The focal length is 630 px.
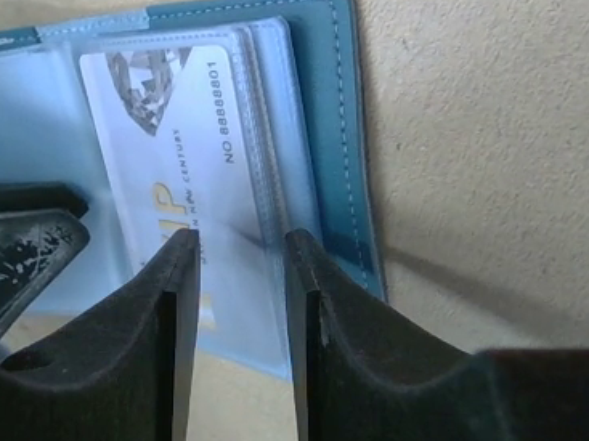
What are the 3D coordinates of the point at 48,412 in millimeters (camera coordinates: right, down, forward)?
(-18, 14, 46)

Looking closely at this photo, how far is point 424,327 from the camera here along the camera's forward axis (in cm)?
15.8

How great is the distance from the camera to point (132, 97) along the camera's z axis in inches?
6.22

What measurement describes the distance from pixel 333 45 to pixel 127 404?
3.69 inches

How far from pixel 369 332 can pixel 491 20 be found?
0.220 feet

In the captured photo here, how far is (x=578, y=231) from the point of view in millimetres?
128

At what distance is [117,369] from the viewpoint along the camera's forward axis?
0.068 metres

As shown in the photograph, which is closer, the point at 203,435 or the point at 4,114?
the point at 4,114

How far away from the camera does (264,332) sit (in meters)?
0.168

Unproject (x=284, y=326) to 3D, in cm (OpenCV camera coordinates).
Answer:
(-0.3, 2.7, 16.4)

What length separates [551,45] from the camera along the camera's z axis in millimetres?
116

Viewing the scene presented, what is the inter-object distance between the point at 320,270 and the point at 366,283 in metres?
0.044

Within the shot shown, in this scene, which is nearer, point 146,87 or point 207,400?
point 146,87

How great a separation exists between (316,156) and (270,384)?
8.7cm

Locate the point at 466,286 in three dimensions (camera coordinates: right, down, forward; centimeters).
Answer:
(3.8, 1.5, 14.7)

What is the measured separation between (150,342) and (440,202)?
0.079m

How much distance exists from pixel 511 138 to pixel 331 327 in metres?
0.062

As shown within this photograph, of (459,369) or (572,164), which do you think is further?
(572,164)

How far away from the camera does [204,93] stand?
0.144 m

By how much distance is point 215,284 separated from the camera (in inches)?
6.62

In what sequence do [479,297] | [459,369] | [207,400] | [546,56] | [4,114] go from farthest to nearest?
1. [207,400]
2. [4,114]
3. [479,297]
4. [546,56]
5. [459,369]

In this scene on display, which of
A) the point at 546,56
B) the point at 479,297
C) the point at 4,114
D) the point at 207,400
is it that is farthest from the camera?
the point at 207,400

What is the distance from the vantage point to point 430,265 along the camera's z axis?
149 millimetres
